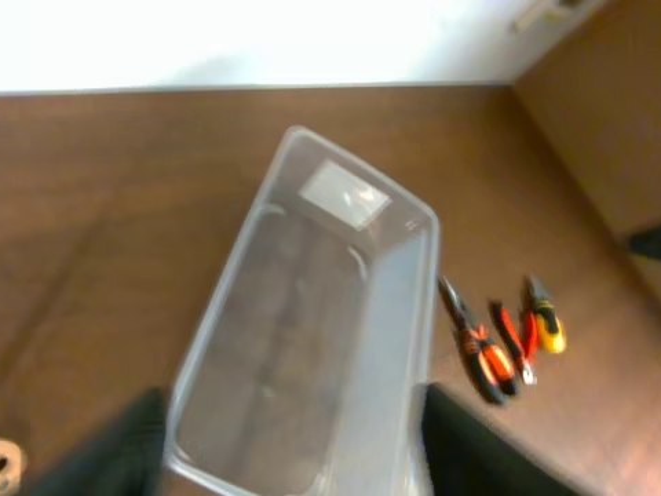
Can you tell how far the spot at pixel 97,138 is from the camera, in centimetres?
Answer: Roughly 42.1 centimetres.
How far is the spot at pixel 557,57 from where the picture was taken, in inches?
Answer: Roughly 37.1 inches.
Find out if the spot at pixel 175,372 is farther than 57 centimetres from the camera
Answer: No.
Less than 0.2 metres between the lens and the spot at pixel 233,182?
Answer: No.
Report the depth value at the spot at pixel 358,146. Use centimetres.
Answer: Roughly 62.7 centimetres.
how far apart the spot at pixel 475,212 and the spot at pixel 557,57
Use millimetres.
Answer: Roughly 474 millimetres.
